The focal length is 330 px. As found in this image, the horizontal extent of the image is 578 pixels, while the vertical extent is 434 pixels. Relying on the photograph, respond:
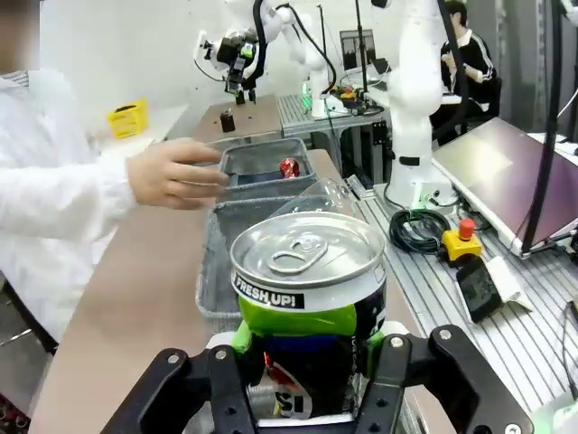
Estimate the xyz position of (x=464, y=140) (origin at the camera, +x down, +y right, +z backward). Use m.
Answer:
(-0.286, 0.617, -1.018)

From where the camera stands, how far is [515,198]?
736 mm

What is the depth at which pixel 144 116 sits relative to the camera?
2.085 metres

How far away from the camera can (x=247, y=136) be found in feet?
5.918

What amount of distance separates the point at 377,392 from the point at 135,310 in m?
0.538

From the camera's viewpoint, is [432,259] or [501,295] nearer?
[501,295]

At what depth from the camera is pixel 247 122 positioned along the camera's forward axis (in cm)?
202.1

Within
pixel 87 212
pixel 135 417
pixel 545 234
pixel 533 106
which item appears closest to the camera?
pixel 135 417

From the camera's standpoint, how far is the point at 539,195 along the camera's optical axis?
472 millimetres

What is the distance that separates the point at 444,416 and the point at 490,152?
89.8 cm

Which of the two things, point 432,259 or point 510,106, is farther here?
point 510,106

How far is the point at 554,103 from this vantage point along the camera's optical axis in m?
0.382

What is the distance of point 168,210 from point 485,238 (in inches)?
32.71

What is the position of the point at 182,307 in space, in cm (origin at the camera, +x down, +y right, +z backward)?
(14.3, -17.8, -51.4)

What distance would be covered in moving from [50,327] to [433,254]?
0.939 m

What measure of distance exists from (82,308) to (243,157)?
1.930 ft

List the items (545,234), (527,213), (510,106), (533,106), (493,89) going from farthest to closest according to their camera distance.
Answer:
1. (510,106)
2. (533,106)
3. (493,89)
4. (527,213)
5. (545,234)

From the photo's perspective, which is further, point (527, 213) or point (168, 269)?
point (527, 213)

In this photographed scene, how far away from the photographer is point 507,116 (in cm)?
275.5

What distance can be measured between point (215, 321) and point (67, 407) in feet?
0.973

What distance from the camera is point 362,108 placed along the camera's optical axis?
186.6cm

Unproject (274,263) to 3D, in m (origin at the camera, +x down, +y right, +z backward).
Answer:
(0.014, -0.005, -0.107)

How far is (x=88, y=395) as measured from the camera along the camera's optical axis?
36.7cm
